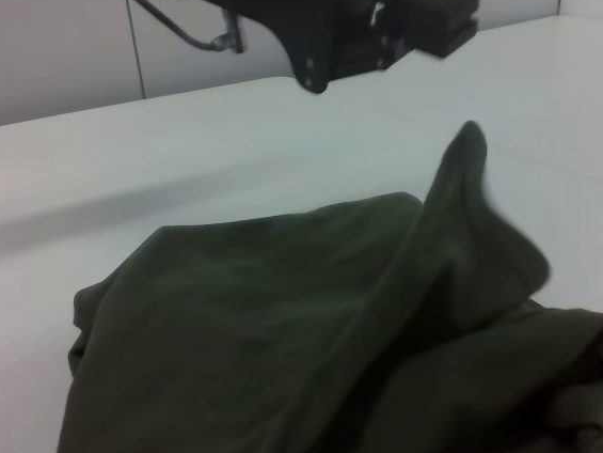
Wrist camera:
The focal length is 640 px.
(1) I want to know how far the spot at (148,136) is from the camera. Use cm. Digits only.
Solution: 71.8
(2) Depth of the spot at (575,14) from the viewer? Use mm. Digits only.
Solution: 1163
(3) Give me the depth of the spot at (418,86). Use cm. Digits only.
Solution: 84.6
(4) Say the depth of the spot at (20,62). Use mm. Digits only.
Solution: 808
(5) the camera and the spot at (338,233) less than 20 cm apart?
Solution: No.
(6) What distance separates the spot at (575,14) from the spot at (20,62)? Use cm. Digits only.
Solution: 92.5
